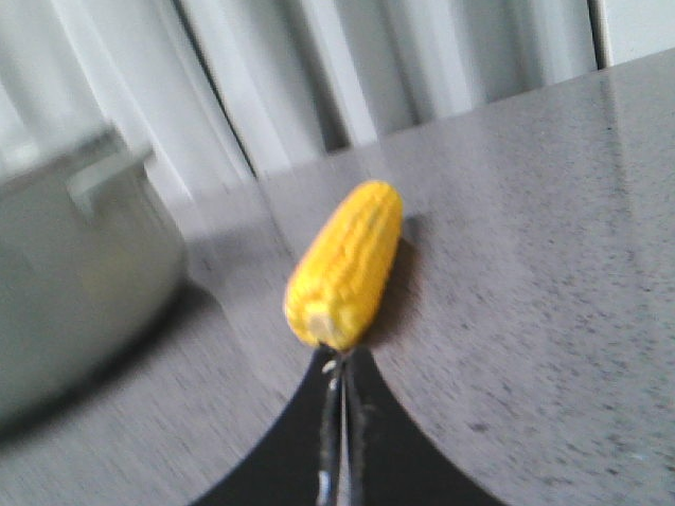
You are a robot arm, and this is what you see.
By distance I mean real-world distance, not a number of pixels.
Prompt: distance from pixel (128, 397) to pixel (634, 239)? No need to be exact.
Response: 31 cm

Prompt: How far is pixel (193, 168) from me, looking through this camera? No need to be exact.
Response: 73 cm

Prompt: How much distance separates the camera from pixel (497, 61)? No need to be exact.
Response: 63 cm

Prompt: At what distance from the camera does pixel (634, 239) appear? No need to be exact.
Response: 28 cm

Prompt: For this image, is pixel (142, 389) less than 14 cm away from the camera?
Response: No

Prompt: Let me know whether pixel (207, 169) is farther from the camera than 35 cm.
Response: Yes

